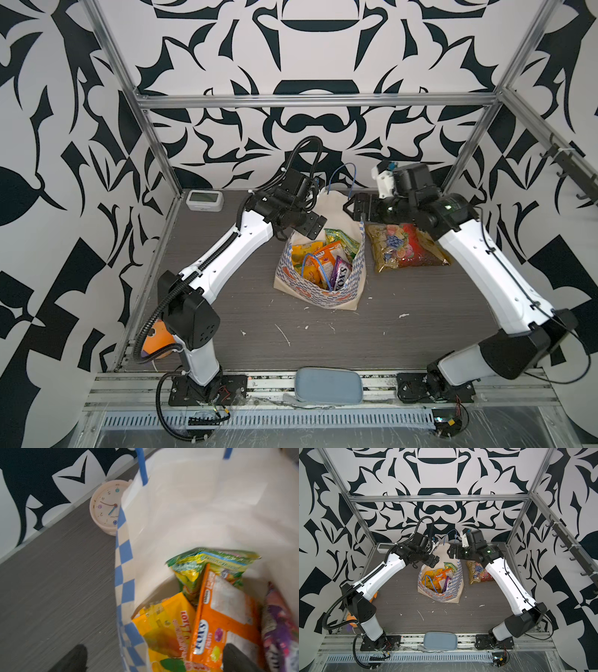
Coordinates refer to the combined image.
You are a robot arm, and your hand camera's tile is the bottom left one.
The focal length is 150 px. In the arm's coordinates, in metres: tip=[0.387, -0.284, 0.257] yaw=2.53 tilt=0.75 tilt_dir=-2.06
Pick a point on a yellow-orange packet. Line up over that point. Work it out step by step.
Yellow-orange packet: at (165, 625)
Spot straight below the gripper: (152, 654)
Error right in the picture ≈ 0.004 m
Error up in the picture ≈ 0.005 m
Picture right, in the arm's axes = (cos(yaw), sin(yaw)) = (cos(2.53), sin(2.53)) = (-0.819, 0.574)
Picture up, in the arm's axes = (-sin(yaw), cos(yaw)) = (-0.574, -0.819)
Move = error right · picture right + error up · picture up = 0.004 · (-0.819, 0.574) + 0.005 · (-0.574, -0.819) = (-0.006, -0.002) m
Goal = tip + move = (0.387, -0.284) + (-0.006, -0.002) = (0.381, -0.286) m
Length of the move = √((-0.006)² + (-0.002)²) = 0.006 m
Lined up to begin with (within 0.02 m)? 0.006 < 0.02, so yes
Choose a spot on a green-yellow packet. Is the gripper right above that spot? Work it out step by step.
Green-yellow packet: at (193, 569)
Spot straight below the gripper: (152, 654)
Error right in the picture ≈ 0.053 m
Error up in the picture ≈ 0.087 m
Picture right, in the arm's axes = (cos(yaw), sin(yaw)) = (cos(2.53), sin(2.53)) = (-0.819, 0.574)
Picture up, in the arm's axes = (-sin(yaw), cos(yaw)) = (-0.574, -0.819)
Move = error right · picture right + error up · picture up = 0.053 · (-0.819, 0.574) + 0.087 · (-0.574, -0.819) = (-0.093, -0.041) m
Goal = tip + move = (0.387, -0.284) + (-0.093, -0.041) = (0.294, -0.325) m
Length of the move = √((-0.093)² + (-0.041)²) = 0.102 m
Lined up (within 0.02 m)? 0.102 ≥ 0.02, so no
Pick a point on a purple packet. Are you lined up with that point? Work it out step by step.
Purple packet: at (282, 637)
Spot straight below the gripper: (152, 654)
Error right in the picture ≈ 0.144 m
Error up in the picture ≈ -0.004 m
Picture right, in the arm's axes = (cos(yaw), sin(yaw)) = (cos(2.53), sin(2.53)) = (-0.819, 0.574)
Picture up, in the arm's axes = (-sin(yaw), cos(yaw)) = (-0.574, -0.819)
Move = error right · picture right + error up · picture up = 0.144 · (-0.819, 0.574) + (-0.004) · (-0.574, -0.819) = (-0.116, 0.086) m
Goal = tip + move = (0.387, -0.284) + (-0.116, 0.086) = (0.271, -0.198) m
Length of the move = √((-0.116)² + 0.086²) = 0.144 m
Lined up (within 0.02 m)? 0.144 ≥ 0.02, so no
